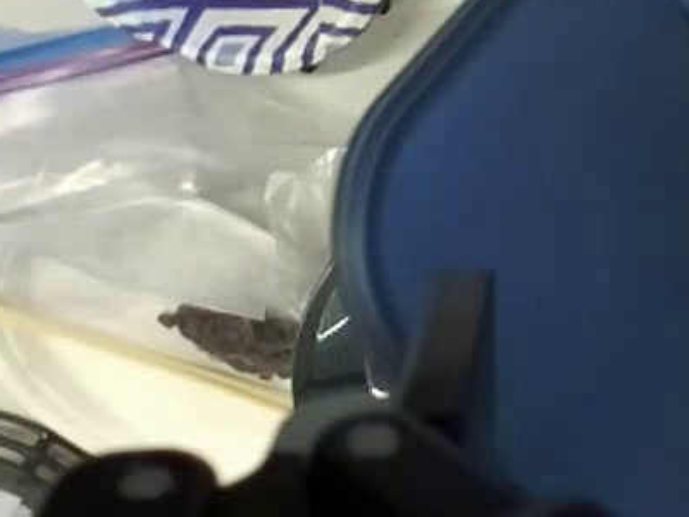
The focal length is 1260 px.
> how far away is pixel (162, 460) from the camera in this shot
11.5 cm.
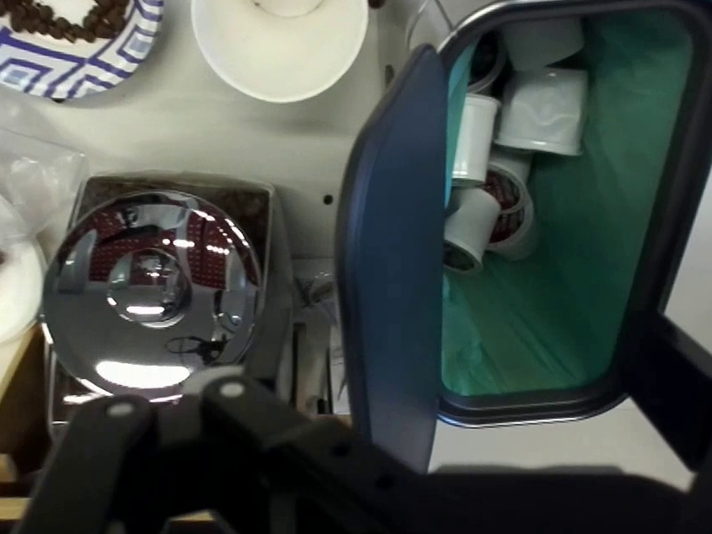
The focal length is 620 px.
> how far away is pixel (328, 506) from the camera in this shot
8.4 cm.
